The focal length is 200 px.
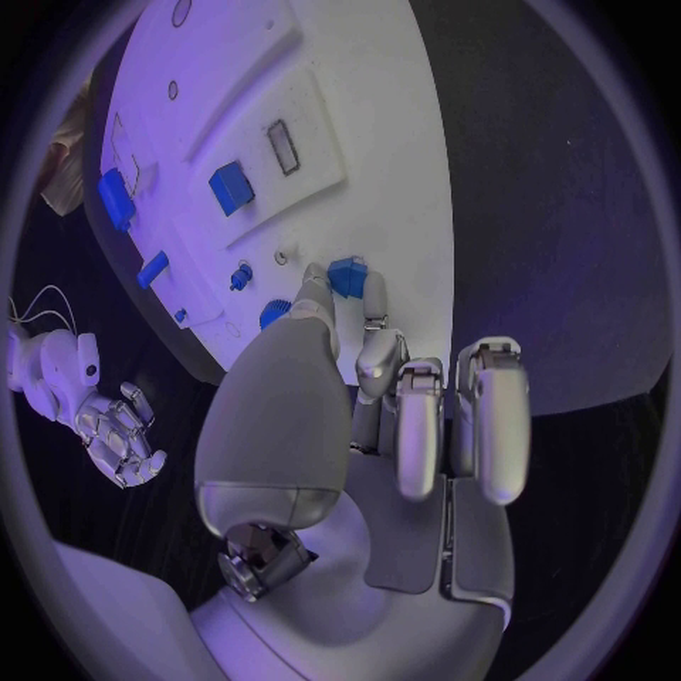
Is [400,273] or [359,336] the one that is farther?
[359,336]

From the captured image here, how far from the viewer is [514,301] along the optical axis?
112mm

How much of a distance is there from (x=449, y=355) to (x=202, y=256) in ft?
0.801

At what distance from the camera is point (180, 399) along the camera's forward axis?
0.669 meters

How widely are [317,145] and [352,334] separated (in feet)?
0.393

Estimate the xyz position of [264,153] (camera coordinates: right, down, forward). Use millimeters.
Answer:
(-45, -85, 86)

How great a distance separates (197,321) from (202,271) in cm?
7.1

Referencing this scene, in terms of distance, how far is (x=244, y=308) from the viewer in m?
0.189

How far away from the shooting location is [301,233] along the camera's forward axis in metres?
0.123

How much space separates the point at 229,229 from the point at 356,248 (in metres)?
0.098

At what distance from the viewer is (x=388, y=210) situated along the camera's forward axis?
10.1cm

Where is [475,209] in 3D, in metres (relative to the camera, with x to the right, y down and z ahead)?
(0.076, -0.061, 0.087)

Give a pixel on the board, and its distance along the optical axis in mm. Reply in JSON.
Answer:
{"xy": [373, 128], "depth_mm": 75}

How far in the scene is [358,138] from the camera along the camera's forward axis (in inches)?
3.13

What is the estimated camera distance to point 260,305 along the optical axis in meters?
0.179

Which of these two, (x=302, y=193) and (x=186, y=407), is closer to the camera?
(x=302, y=193)

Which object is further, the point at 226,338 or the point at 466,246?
the point at 226,338

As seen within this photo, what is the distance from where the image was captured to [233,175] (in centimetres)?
8.8
